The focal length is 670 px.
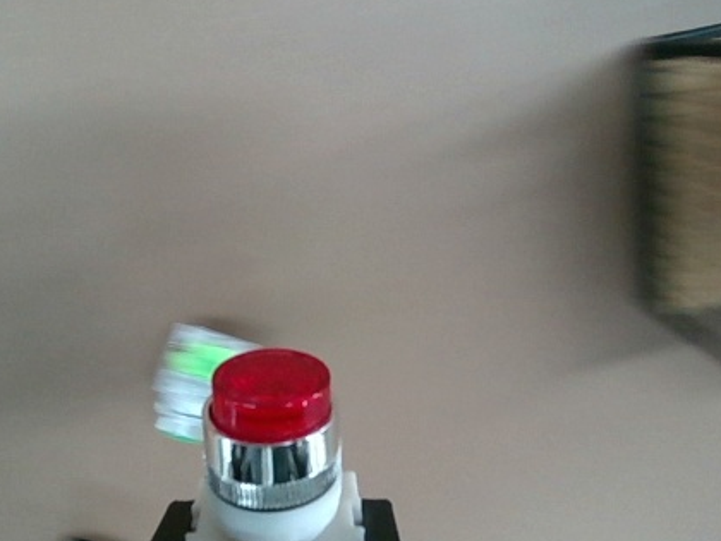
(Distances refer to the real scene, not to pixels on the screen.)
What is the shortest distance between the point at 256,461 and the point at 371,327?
0.27 meters

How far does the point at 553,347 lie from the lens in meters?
0.42

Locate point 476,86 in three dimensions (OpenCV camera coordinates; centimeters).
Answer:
(6.1, -9.7, 35.8)

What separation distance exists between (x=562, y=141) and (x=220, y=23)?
7.63 inches

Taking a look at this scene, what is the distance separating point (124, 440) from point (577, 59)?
1.106 feet

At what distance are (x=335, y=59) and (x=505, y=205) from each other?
0.13 metres

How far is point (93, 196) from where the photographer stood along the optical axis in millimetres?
342

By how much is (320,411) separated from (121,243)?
25.6cm

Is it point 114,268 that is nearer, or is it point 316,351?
point 114,268

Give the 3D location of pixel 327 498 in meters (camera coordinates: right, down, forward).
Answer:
(-0.007, 0.047, 0.135)

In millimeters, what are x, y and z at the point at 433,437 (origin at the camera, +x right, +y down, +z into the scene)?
(46, 107, 428)

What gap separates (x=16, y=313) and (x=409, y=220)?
0.733 feet

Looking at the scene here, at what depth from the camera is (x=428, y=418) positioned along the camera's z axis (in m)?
0.42

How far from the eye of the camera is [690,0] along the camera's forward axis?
0.36 m

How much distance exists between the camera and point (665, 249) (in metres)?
0.40

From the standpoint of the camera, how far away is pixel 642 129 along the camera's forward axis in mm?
380

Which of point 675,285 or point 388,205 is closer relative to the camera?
point 388,205

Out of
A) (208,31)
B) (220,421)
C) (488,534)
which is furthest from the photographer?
(488,534)

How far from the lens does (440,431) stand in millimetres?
428

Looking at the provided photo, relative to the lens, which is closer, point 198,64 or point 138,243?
point 198,64

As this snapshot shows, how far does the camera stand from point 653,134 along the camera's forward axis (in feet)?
1.24

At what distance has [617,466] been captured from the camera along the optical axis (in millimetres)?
462

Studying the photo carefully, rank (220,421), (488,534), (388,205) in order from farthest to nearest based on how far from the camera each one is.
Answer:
(488,534) → (388,205) → (220,421)
